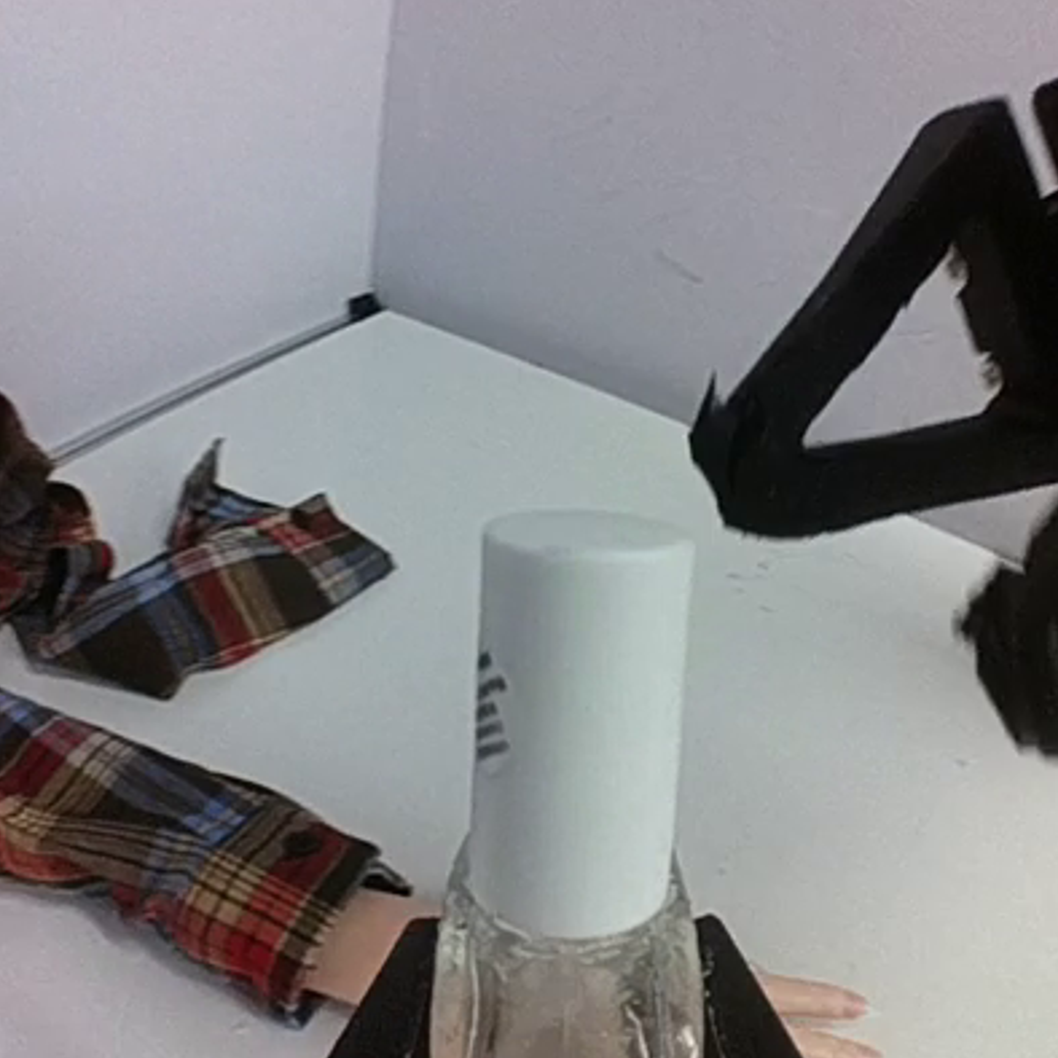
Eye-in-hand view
The white cap located at (586, 589) width?
Around 18 millimeters
Report the depth value at the plaid sleeve located at (200, 852).
Around 286 millimeters
Find the real distance, not the image one, between the bottle located at (570, 978) and the plaid sleeve located at (200, 852).
Around 264 millimeters
